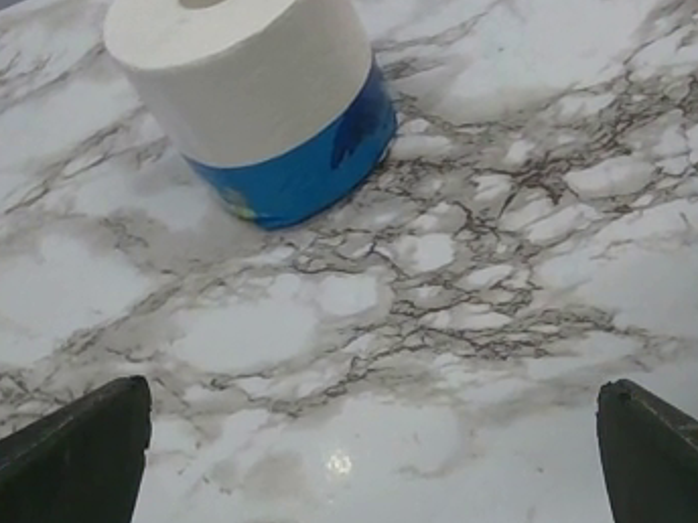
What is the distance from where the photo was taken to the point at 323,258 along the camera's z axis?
1.311 ft

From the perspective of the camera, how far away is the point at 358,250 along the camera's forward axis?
395 millimetres

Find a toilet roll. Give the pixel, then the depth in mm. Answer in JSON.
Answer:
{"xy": [248, 57], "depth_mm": 338}

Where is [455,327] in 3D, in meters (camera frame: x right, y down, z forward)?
(0.048, 0.030, 0.354)

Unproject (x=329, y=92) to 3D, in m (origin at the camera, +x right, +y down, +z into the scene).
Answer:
(-0.008, -0.077, 0.370)

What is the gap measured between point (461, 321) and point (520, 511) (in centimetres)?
9.0

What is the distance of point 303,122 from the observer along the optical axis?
0.369m

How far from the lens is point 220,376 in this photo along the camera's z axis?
0.383 m

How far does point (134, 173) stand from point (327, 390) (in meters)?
0.201

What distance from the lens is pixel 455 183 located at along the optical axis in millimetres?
396

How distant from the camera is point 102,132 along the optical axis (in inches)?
20.10

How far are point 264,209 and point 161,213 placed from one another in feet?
0.261

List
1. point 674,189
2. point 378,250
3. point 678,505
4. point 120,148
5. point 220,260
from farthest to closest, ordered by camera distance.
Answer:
point 120,148 > point 220,260 > point 378,250 > point 674,189 > point 678,505

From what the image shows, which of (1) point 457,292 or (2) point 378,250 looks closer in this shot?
(1) point 457,292

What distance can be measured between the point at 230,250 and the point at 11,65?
0.275 meters

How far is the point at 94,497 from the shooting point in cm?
12.6

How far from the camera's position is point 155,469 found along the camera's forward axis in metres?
0.367

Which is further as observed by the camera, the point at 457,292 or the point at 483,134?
the point at 483,134
